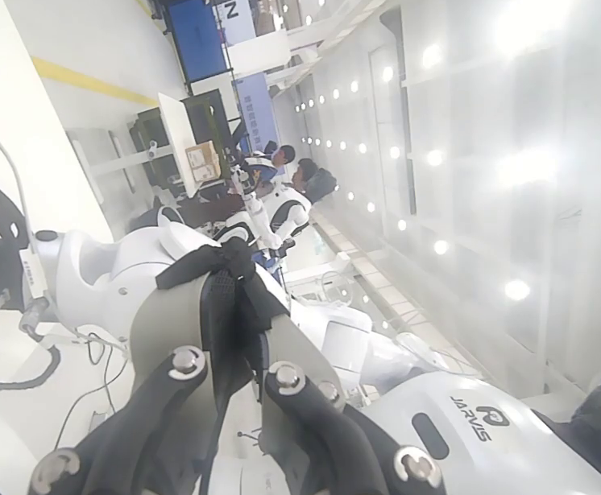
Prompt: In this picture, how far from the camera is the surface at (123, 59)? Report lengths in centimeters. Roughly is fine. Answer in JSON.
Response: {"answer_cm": 351}

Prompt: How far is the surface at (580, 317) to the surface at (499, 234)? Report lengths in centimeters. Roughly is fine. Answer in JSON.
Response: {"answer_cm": 120}

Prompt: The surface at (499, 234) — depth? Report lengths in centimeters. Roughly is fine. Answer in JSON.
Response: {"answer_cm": 471}

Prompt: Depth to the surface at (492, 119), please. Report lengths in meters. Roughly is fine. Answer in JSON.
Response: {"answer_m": 4.57}

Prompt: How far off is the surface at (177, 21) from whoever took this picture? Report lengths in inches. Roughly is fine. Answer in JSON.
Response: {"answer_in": 218}

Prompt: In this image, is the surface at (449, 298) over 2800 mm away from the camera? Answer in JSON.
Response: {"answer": true}

